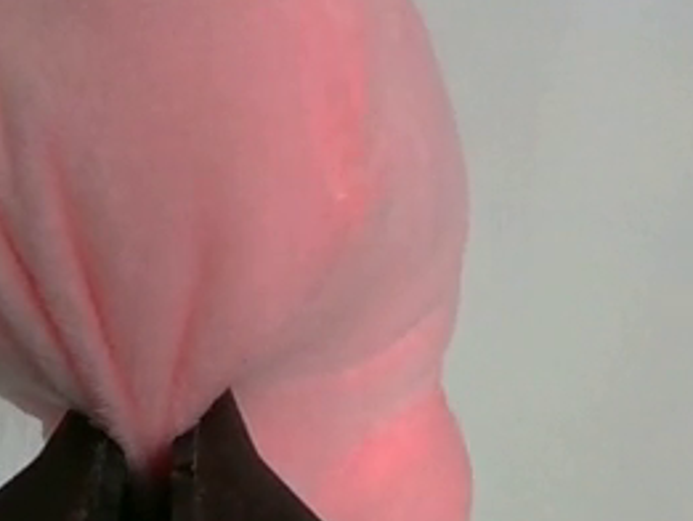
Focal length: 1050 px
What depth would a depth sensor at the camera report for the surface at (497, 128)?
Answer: 0.294 meters
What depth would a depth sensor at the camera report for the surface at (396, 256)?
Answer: 0.137 meters
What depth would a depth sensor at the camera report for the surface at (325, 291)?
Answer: 0.128 meters
